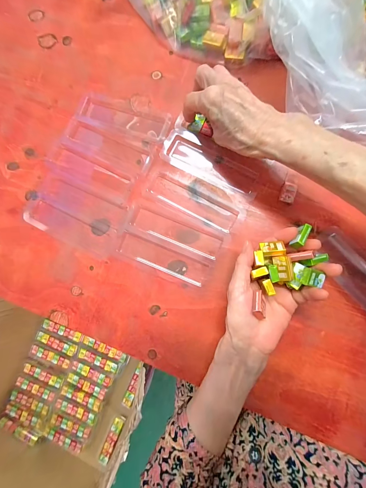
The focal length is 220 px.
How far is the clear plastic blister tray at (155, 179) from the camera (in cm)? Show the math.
Opposite edges: (50, 153), (231, 236)
Real size: about 27.5 cm
Size in the image = sqrt((231 - 50)^2 + (236 - 153)^2) = 199 px
Distance from the camera = focal length * real size / size in the image = 220 * 27.5 / 199 = 30.4 cm
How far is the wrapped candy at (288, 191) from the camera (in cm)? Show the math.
Opposite edges: (291, 182), (285, 203)
Real size: about 2.7 cm
Size in the image = sqrt((291 - 285)^2 + (203 - 182)^2) = 22 px
Distance from the camera = focal length * real size / size in the image = 220 * 2.7 / 22 = 27.0 cm
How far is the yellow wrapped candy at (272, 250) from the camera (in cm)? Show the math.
Opposite edges: (259, 249), (285, 247)
Real size: about 2.8 cm
Size in the image = sqrt((285 - 259)^2 + (249 - 247)^2) = 26 px
Distance from the camera = focal length * real size / size in the image = 220 * 2.8 / 26 = 23.7 cm
